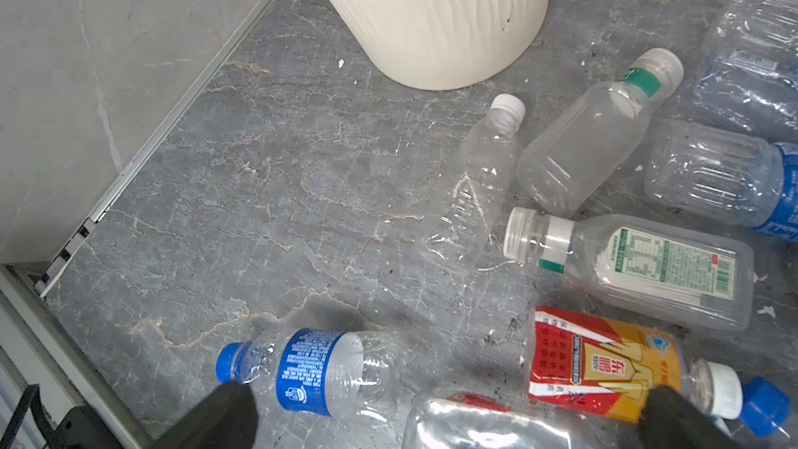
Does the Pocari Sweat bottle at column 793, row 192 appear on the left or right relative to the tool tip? Right
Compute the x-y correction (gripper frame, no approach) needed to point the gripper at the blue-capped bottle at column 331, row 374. 0.081 m to the left, 0.164 m down
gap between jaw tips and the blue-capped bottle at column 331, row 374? 0.228 m
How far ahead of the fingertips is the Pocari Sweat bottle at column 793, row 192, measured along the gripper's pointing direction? 0.171 m
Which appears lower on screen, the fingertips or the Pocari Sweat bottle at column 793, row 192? The fingertips
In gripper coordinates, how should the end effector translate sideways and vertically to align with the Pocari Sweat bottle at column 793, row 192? 0.235 m to the right, 0.045 m down
